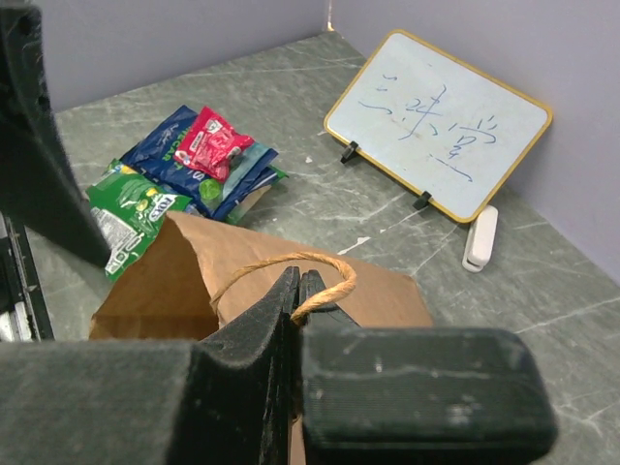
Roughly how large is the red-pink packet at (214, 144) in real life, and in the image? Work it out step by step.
Actual size ≈ 7.9 cm
Endpoints: (198, 170), (229, 124)
Apparent size = √((229 - 198)² + (170 - 124)²) = 55 px
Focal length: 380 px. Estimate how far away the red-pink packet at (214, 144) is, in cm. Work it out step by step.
Distance = focal length · actual size / apparent size = 380 · 7.9 / 55 = 54.6 cm
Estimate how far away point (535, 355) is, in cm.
49.0
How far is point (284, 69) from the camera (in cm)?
78.9
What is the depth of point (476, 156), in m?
0.575
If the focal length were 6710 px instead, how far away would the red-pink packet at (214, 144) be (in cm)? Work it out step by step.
Distance = focal length · actual size / apparent size = 6710 · 7.9 / 55 = 963.8 cm
